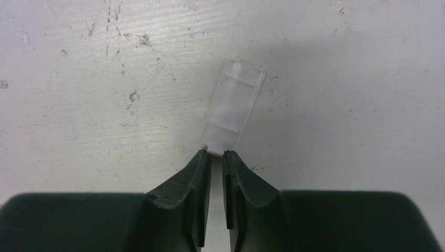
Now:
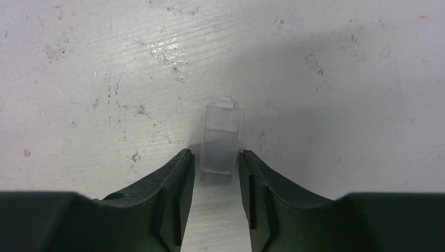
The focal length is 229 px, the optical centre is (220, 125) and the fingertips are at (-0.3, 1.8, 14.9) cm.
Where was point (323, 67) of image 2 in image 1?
[344, 6]
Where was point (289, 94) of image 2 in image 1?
[307, 33]
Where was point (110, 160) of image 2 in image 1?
[104, 99]
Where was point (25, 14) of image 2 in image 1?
out of view
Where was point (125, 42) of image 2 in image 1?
out of view
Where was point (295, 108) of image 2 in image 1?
[312, 50]
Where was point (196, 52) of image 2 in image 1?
out of view
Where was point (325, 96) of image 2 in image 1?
[343, 39]
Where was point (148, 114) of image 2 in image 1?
[152, 45]
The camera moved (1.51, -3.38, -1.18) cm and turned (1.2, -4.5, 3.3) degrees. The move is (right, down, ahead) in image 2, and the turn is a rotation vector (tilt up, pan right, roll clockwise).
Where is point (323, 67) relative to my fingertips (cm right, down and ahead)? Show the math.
Same point in image 1: (344, 6)
Lens distortion: small
Corrected for the turn = (344, 6) rotated by (-1.2, 4.5, -3.3) degrees = (359, -1)
Shift in y = -1 − 67 = -68 px
Pixels from centre = -1 − 125 = -126 px
Depth = (focal length × move down − pixels from centre × move ahead) / shift = (229 × (-3.38) − (-126) × (-1.18)) / (-68) = (-774.02 − 148.68) / (-68) = -922.7 / (-68) = 13.6 cm
Right of the camera = (x − centre x) × depth / focal length = (323 − 220) × 13.6 / 229 = 6.1 cm
Down from the camera = (y − centre y) × depth / focal length = (67 − 125) × 13.6 / 229 = -3.4 cm
From the fingertips = (right, down, depth) − fingertips = (6.1, -3.4, 13.6) − (-0.3, 1.8, 14.9) = (6.4, -5.2, -1.3) cm
Between the fingers? no
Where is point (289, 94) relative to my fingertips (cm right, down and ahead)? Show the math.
Same point in image 1: (307, 33)
Lens distortion: small
Corrected for the turn = (307, 33) rotated by (-1.2, 4.5, -3.3) degrees = (322, 30)
Shift in y = 30 − 94 = -64 px
Pixels from centre = 30 − 125 = -95 px
Depth = (focal length × move down − pixels from centre × move ahead) / shift = (229 × (-3.38) − (-95) × (-1.18)) / (-64) = (-774.02 − 112.1) / (-64) = -886.12 / (-64) = 13.8 cm
Right of the camera = (x − centre x) × depth / focal length = (289 − 220) × 13.8 / 229 = 4.2 cm
Down from the camera = (y − centre y) × depth / focal length = (94 − 125) × 13.8 / 229 = -1.9 cm
From the fingertips = (right, down, depth) − fingertips = (4.2, -1.9, 13.8) − (-0.3, 1.8, 14.9) = (4.5, -3.7, -1.1) cm
Between the fingers? no
